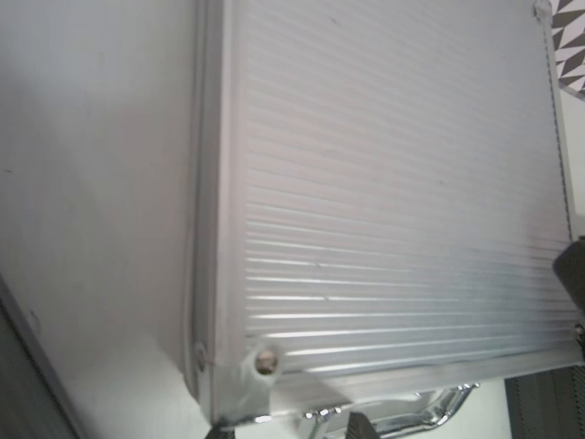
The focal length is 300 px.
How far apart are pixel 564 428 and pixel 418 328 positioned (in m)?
0.17

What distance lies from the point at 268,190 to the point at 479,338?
4.06 inches

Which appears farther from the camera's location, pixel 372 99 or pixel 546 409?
pixel 546 409

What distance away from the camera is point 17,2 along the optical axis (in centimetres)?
10.1

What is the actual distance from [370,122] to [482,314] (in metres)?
0.09

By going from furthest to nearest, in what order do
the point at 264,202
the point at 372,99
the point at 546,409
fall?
the point at 546,409, the point at 372,99, the point at 264,202

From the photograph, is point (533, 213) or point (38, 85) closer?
point (38, 85)

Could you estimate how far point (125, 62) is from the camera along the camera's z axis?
0.387 ft

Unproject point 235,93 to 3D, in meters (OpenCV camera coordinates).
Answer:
(-0.018, -0.036, 0.091)

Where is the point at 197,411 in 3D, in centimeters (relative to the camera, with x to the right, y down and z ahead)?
(-3.9, 7.4, 11.6)

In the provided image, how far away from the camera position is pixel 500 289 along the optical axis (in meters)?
0.14

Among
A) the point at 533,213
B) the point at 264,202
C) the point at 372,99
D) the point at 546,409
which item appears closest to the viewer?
the point at 264,202

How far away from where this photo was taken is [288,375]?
0.302ft

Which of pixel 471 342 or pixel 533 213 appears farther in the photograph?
pixel 533 213

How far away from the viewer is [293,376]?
0.09 m

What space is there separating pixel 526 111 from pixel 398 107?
0.292ft

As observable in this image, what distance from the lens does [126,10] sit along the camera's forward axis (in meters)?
0.12

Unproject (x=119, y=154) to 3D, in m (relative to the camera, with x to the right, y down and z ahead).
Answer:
(-0.068, -0.024, 0.112)

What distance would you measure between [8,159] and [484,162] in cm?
18.9

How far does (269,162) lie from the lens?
94 millimetres

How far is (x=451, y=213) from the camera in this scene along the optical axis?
0.13m

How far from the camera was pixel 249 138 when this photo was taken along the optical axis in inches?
3.60
